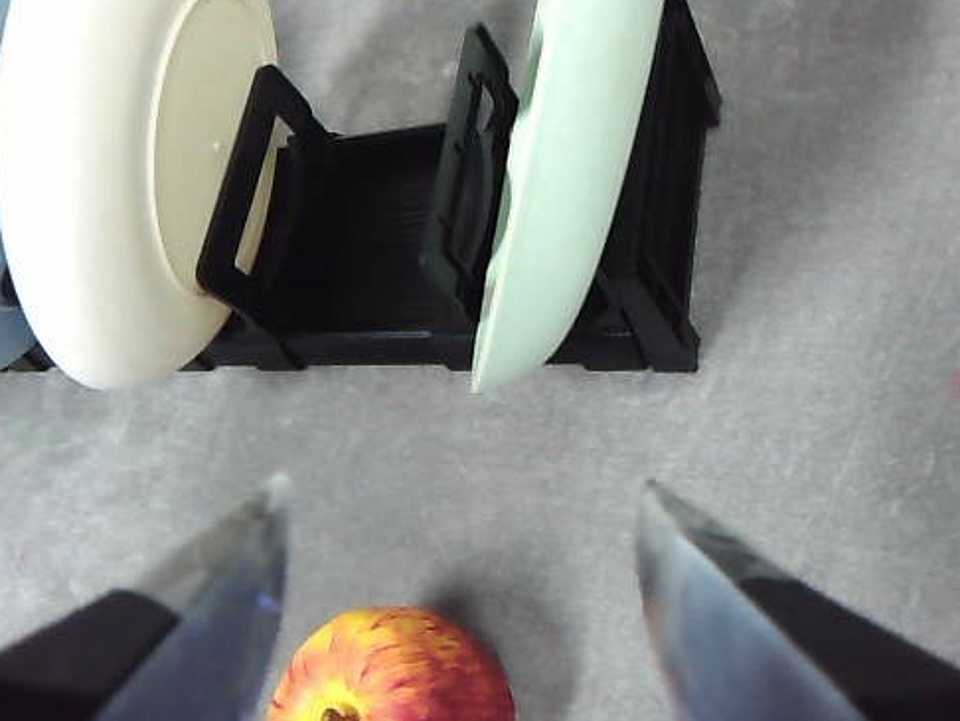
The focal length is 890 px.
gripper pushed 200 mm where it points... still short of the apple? Nope
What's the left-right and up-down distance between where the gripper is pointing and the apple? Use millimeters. Left 22 mm, then down 110 mm
